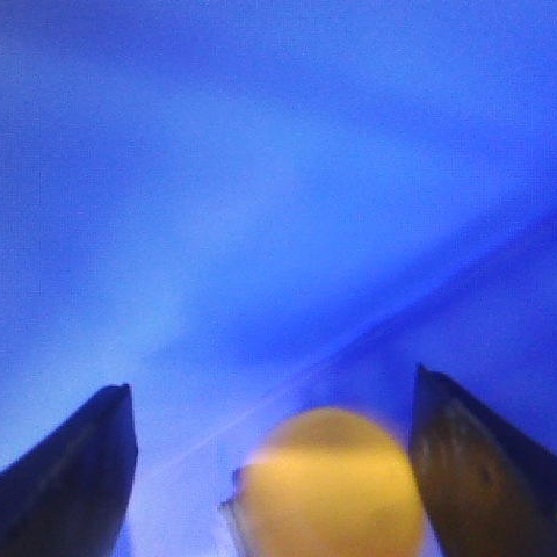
- jaw tip to the yellow cap at (333,478) distance (cm): 2.2
